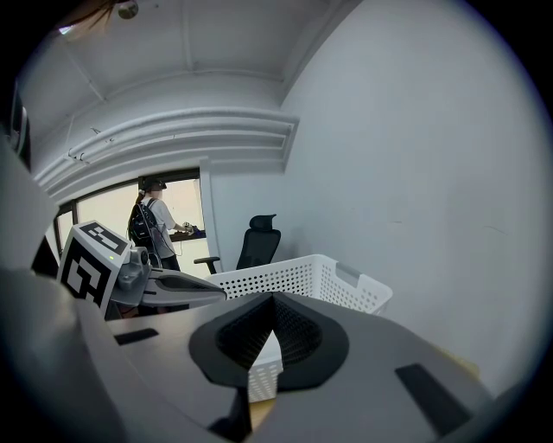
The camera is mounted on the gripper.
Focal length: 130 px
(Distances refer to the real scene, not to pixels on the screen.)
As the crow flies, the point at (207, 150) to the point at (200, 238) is 1.11 meters.
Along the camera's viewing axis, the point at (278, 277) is 0.37 meters out.
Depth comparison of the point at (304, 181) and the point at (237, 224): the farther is the point at (237, 224).
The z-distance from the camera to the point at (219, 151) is 1.35 meters.
